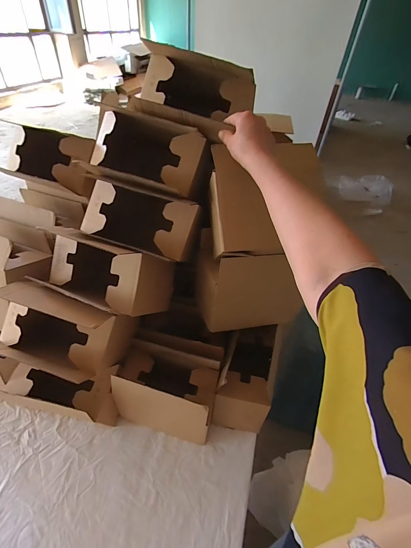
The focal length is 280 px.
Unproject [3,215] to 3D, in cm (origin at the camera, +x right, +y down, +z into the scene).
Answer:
(-50.9, -14.8, 70.7)

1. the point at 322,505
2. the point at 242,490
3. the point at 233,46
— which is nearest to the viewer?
the point at 322,505

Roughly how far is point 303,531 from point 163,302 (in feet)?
1.508

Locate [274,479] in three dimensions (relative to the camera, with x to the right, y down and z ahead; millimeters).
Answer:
(269, 802, 1093)

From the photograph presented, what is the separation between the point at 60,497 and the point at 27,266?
20.22 inches

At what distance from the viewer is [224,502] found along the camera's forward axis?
24.64 inches

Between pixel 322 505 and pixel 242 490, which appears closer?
pixel 322 505

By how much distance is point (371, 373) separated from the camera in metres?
0.230

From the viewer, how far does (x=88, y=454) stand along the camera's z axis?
0.684 m

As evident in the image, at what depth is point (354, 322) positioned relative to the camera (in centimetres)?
25.6

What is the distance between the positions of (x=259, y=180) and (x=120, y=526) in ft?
2.422

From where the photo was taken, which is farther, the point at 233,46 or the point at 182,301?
the point at 233,46

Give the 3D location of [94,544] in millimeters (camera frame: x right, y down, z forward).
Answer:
(-225, 546, 566)

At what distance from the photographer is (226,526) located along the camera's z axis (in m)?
0.594

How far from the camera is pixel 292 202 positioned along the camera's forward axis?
372 millimetres

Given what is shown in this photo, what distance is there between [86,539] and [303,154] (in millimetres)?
919

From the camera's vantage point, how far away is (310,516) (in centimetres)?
28.9

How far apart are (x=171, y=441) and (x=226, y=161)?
0.670 m

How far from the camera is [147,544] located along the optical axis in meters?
0.565

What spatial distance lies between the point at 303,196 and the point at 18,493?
0.838m

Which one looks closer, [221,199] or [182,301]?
[221,199]

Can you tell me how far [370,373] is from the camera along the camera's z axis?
0.230 m

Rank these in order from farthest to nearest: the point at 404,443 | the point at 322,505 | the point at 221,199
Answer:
the point at 221,199 > the point at 322,505 > the point at 404,443
